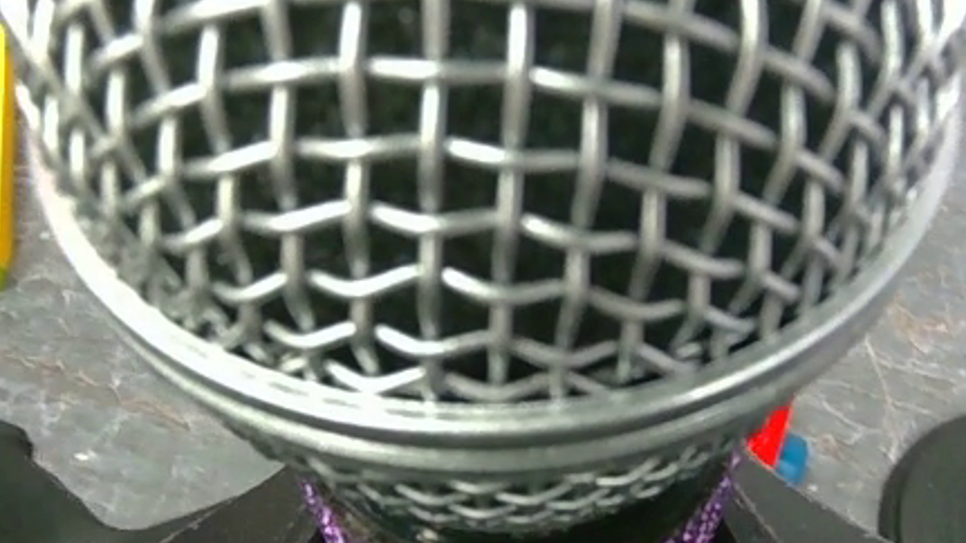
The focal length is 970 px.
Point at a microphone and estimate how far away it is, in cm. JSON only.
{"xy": [485, 32], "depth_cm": 4.9}
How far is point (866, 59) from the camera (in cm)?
5.5
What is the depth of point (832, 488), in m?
0.400
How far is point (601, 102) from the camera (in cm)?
5.0
